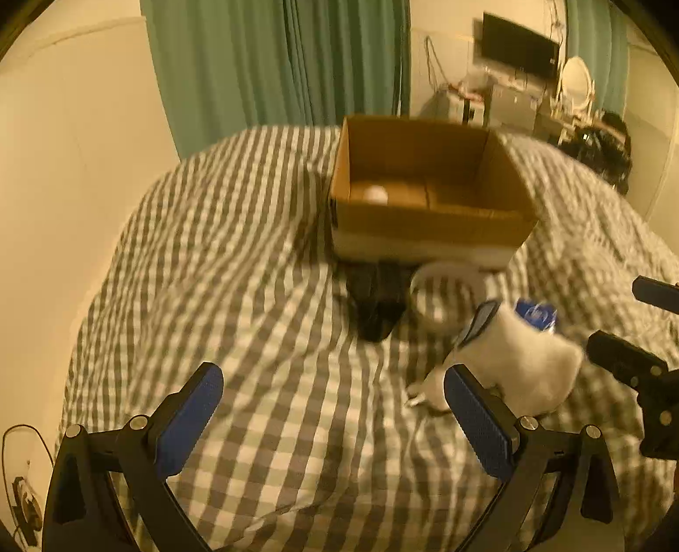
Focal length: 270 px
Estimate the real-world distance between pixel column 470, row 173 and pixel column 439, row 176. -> 5.1 centimetres
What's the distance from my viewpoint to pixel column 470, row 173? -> 36.2 centimetres
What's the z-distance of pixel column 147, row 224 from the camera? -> 33.4 centimetres
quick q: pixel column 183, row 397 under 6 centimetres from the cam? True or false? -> False
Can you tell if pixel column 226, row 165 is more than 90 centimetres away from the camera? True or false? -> False
